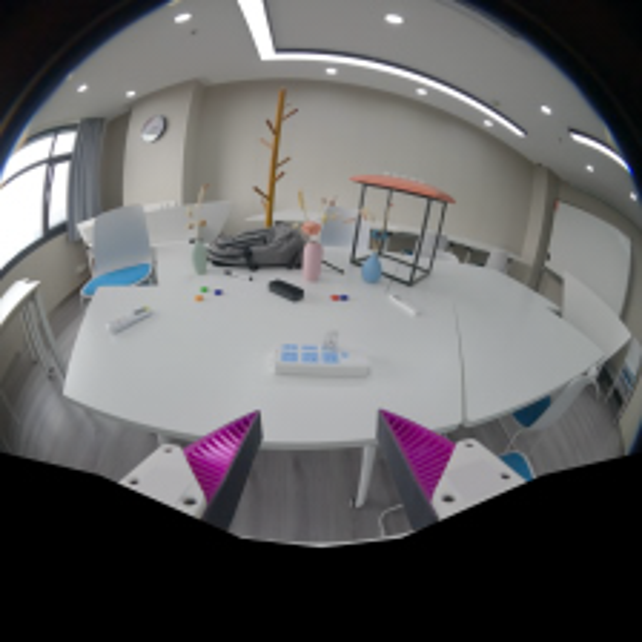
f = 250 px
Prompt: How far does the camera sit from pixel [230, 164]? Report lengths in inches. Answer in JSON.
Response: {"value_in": 98.0}

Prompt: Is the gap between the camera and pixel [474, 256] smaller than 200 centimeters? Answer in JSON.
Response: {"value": false}

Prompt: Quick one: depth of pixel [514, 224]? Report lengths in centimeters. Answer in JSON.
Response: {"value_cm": 312.2}

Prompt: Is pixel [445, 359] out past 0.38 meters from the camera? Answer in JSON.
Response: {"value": true}

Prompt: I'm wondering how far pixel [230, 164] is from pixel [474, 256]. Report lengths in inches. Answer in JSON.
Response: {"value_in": 150.0}

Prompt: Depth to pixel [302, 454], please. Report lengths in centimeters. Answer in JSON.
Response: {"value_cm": 118.1}

